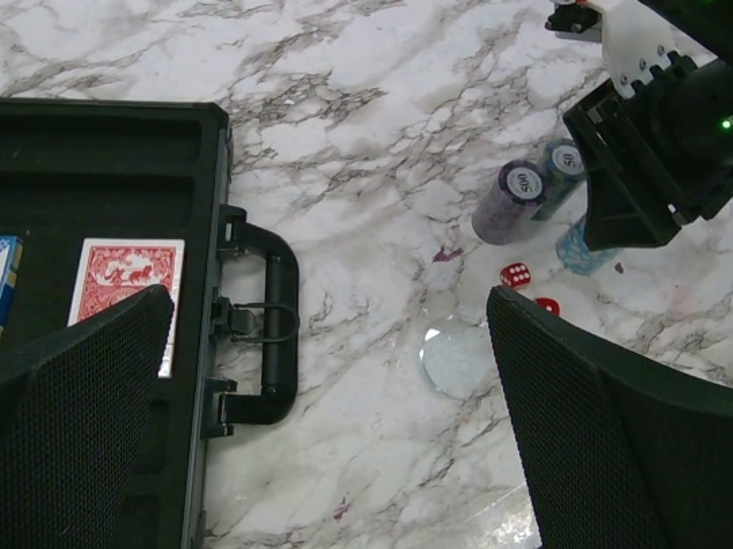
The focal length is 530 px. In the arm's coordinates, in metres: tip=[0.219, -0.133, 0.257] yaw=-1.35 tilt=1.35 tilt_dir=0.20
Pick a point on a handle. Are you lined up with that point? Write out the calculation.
Handle: at (268, 407)
Where the gripper would land if it went straight down: (310, 420)
Error right in the image ≈ -0.029 m
Error up in the image ≈ 0.004 m
Image right, in the arm's axes = (cos(yaw), sin(yaw)) = (cos(-1.35), sin(-1.35)) = (0.219, -0.976)
Image up, in the arm's axes = (-sin(yaw), cos(yaw)) = (0.976, 0.219)
Move = error right · image right + error up · image up = -0.029 · (0.219, -0.976) + 0.004 · (0.976, 0.219) = (-0.002, 0.029) m
New position = tip + move = (0.219, -0.133) + (-0.002, 0.029) = (0.217, -0.104) m
Length of the move = √((-0.002)² + 0.029²) = 0.029 m
Lined up (within 0.02 m)? 0.029 ≥ 0.02, so no
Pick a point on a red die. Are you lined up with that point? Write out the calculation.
Red die: at (514, 275)
Where the gripper would land if it went straight down: (310, 420)
Error right in the image ≈ 0.153 m
Error up in the image ≈ 0.106 m
Image right, in the arm's axes = (cos(yaw), sin(yaw)) = (cos(-1.35), sin(-1.35)) = (0.219, -0.976)
Image up, in the arm's axes = (-sin(yaw), cos(yaw)) = (0.976, 0.219)
Move = error right · image right + error up · image up = 0.153 · (0.219, -0.976) + 0.106 · (0.976, 0.219) = (0.137, -0.126) m
New position = tip + move = (0.219, -0.133) + (0.137, -0.126) = (0.356, -0.259) m
Length of the move = √(0.137² + (-0.126)²) = 0.186 m
Lined up (within 0.02 m)? 0.186 ≥ 0.02, so no
